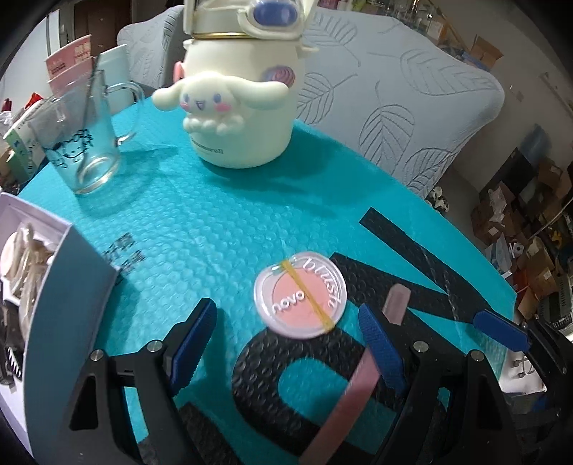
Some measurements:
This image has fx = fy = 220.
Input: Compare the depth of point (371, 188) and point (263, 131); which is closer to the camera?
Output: Point (263, 131)
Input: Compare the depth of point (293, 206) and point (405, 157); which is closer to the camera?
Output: Point (293, 206)
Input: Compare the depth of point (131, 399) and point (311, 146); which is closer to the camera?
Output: Point (131, 399)
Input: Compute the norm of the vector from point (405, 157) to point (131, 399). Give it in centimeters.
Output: About 40.0 cm
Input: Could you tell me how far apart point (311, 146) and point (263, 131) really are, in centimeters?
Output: About 9.0 cm
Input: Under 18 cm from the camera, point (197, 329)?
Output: Yes
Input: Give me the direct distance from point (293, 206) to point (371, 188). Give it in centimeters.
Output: About 8.5 cm
